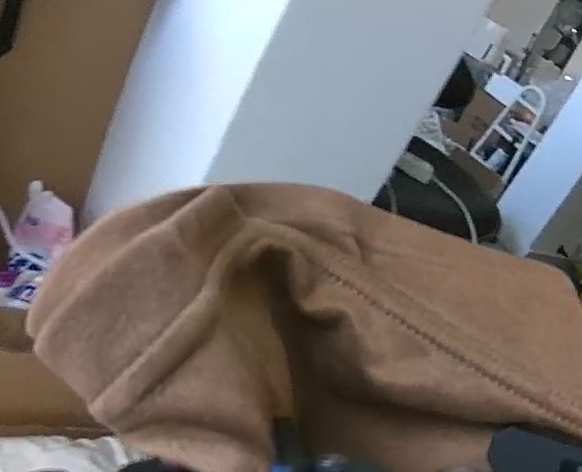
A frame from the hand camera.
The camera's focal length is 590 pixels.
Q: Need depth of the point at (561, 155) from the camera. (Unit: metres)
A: 2.253
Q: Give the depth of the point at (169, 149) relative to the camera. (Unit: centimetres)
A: 68.3
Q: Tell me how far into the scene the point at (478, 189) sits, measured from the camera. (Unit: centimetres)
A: 116.3
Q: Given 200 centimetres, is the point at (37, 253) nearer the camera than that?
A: Yes
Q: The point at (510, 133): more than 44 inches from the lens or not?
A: Yes
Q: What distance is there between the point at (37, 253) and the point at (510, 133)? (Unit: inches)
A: 88.6
